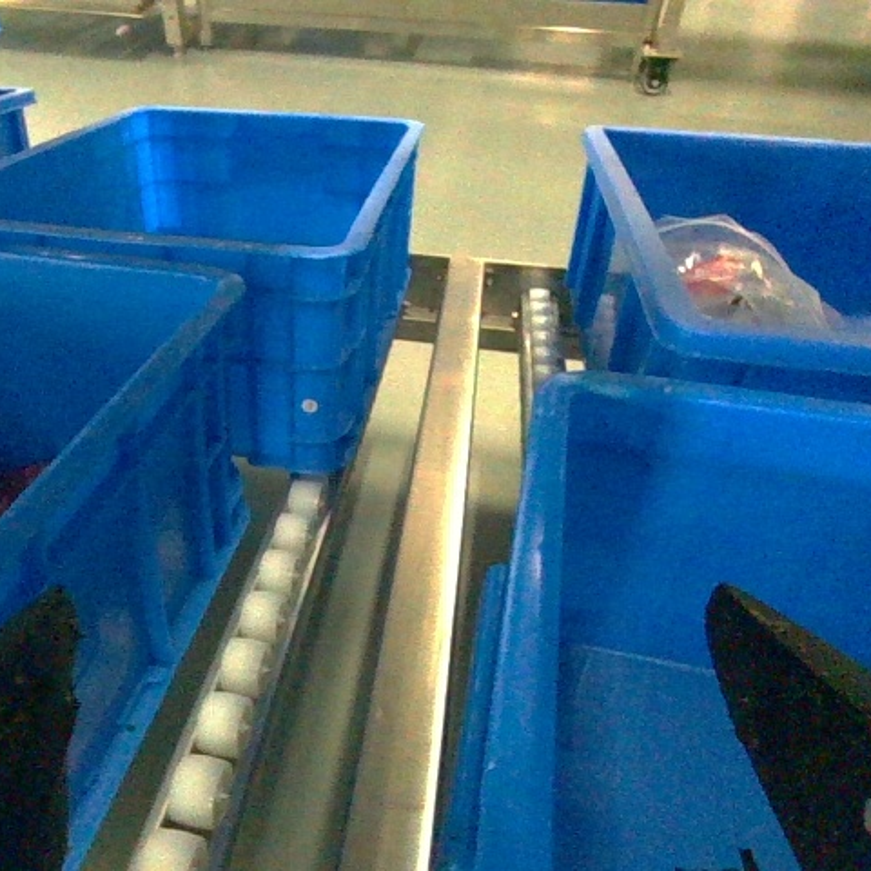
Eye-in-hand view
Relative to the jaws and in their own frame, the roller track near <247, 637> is 5.5cm to the left, 23.6cm down and 23.4cm forward.
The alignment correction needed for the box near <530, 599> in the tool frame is 5.0cm to the right and 7.5cm down.
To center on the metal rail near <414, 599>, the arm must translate right.
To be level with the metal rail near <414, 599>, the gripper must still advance 23.6cm.
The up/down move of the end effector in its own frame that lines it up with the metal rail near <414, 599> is 21.0cm down.
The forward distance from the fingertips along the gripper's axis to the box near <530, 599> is 8.6cm.
